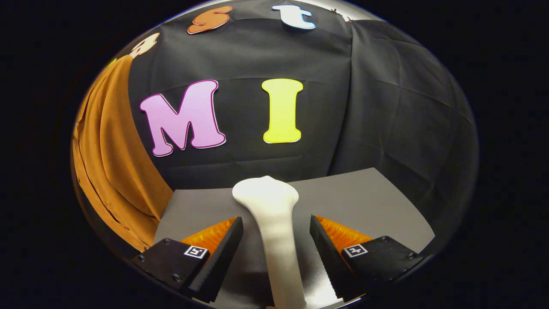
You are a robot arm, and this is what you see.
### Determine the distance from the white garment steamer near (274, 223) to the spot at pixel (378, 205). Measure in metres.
The distance is about 0.205 metres.

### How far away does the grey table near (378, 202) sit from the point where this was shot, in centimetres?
21.6 centimetres.

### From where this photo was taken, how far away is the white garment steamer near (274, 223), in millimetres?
Roughly 165 millimetres.

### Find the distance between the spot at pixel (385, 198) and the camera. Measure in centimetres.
It's roughly 22.1 centimetres from the lens.

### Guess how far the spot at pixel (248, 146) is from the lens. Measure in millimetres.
About 614 millimetres.

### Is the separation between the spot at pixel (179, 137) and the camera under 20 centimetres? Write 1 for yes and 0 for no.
0

